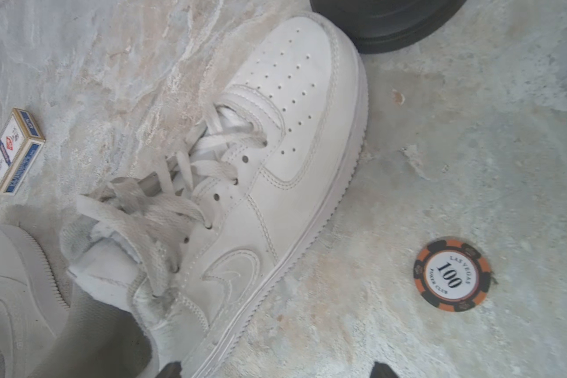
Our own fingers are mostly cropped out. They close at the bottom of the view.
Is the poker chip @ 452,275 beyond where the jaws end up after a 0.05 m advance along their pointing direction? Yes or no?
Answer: Yes
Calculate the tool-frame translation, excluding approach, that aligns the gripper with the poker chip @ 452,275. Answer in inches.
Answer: To line the gripper up with the poker chip @ 452,275 in its own frame, it should move 4.1 in to the right and 1.0 in down.
